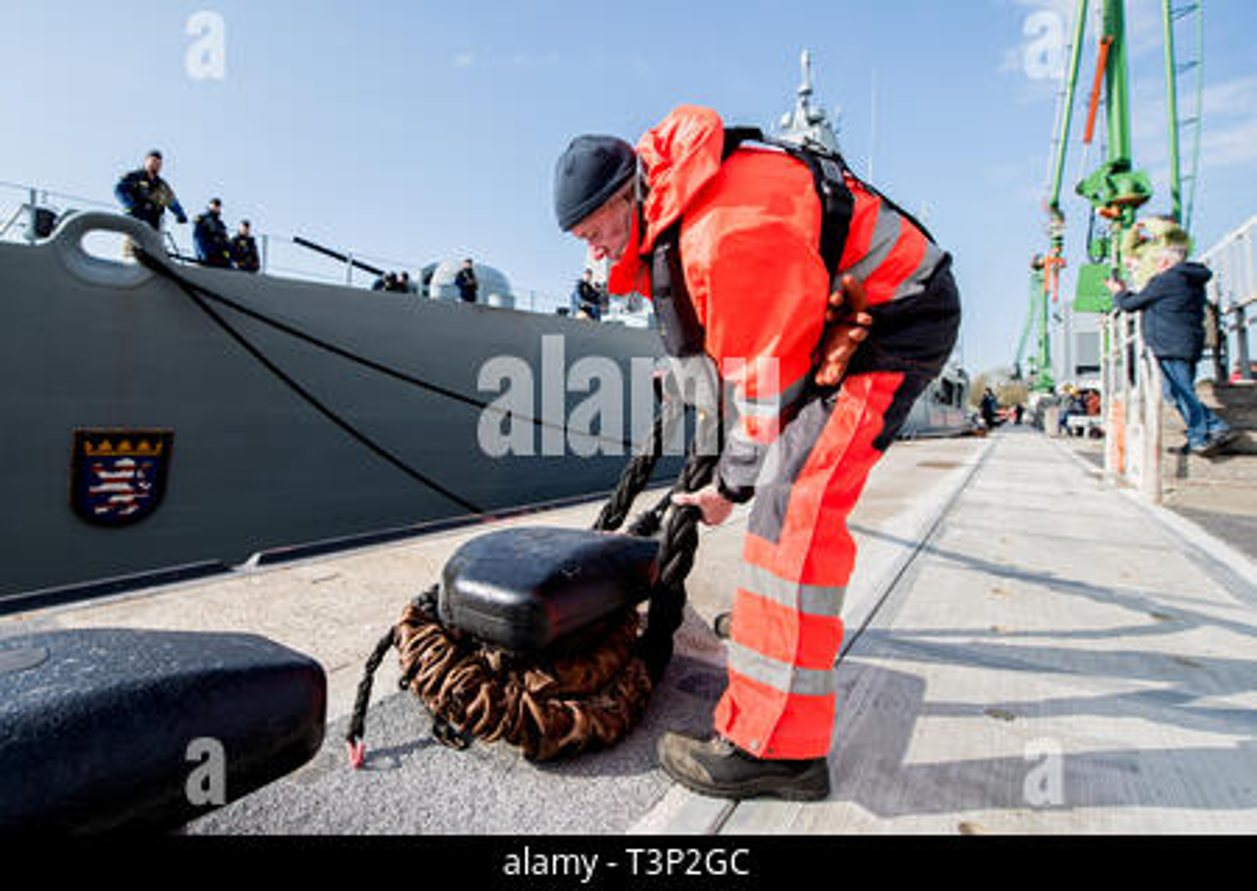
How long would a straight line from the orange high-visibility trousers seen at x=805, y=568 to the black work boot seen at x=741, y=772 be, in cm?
38.7
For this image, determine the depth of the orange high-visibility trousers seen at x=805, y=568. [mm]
1317
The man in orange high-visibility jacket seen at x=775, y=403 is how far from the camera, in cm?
134.8
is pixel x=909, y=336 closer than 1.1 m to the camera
No
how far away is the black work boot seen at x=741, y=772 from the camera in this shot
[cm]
131.9
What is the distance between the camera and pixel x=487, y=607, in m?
1.376
